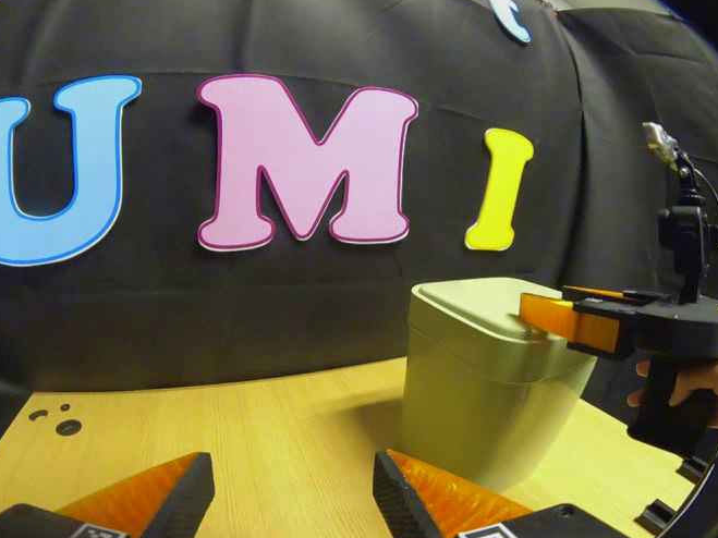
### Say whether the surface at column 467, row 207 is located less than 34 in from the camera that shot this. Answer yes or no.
yes

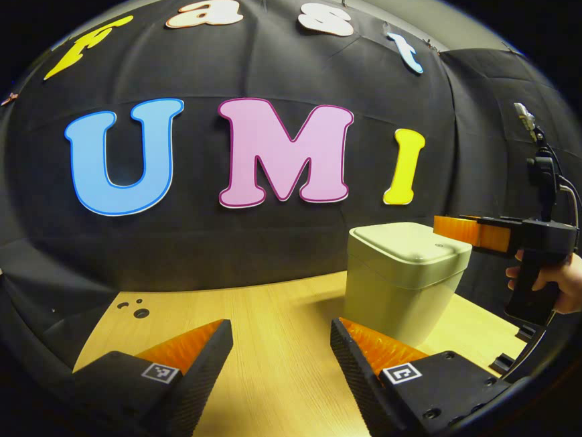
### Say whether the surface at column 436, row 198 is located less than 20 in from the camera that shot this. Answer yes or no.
no

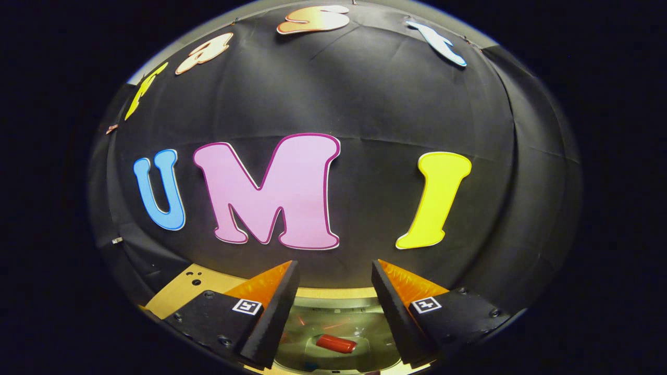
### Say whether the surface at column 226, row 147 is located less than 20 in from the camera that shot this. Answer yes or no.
yes

